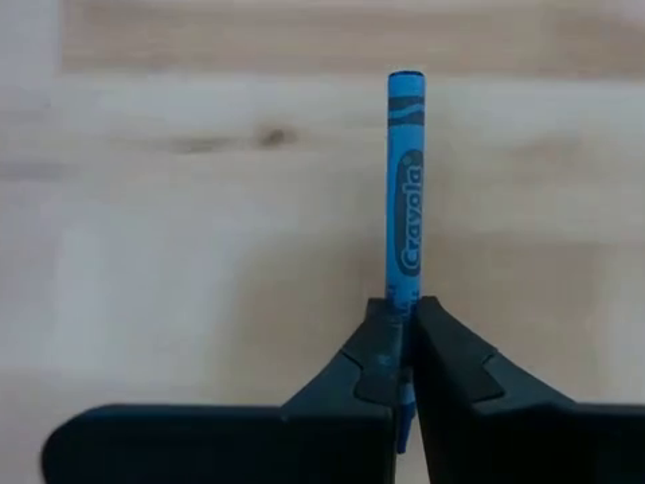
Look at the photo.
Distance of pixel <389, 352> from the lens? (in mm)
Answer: 74
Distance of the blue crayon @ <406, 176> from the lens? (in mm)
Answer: 93
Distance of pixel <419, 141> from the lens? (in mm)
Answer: 93
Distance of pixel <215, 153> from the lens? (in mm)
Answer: 125
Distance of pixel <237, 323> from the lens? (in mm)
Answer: 125
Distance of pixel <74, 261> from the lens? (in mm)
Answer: 132
